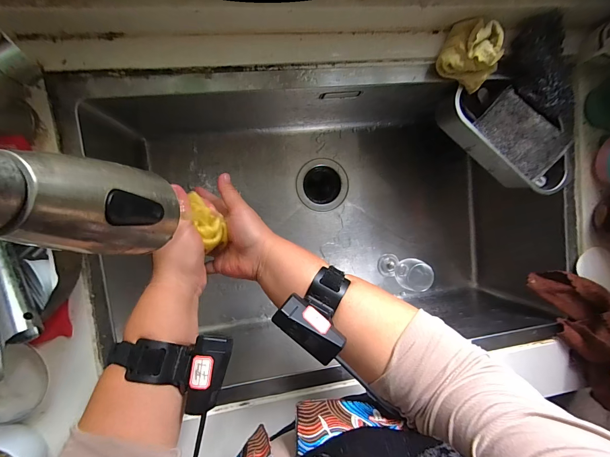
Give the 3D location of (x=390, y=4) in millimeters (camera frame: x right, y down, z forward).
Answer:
(104, -274, 375)

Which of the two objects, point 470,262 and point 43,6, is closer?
point 43,6

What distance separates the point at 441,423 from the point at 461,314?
348 millimetres

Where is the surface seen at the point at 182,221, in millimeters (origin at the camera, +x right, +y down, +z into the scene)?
(-130, -7, 327)

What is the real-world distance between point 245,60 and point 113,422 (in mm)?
407

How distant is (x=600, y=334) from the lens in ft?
1.54

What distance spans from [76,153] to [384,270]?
57.8cm

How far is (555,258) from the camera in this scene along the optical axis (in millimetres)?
523

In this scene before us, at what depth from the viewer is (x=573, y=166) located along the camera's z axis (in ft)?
1.57

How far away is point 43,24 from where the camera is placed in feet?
1.12

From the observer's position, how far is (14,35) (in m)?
0.34

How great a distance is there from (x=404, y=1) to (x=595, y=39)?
0.30 metres

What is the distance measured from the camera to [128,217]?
0.14 meters

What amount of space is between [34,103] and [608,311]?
0.82 meters

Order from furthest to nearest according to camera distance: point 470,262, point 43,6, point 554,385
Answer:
point 470,262
point 554,385
point 43,6

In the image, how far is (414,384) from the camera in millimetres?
282

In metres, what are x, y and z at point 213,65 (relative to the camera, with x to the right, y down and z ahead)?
(-0.115, -0.206, 0.387)

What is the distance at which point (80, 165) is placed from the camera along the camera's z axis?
128 mm

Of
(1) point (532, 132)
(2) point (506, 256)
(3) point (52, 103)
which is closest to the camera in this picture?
(3) point (52, 103)

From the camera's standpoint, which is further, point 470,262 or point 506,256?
point 470,262

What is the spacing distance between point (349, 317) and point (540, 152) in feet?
1.32

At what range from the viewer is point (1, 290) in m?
0.29

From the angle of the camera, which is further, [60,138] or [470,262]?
[470,262]
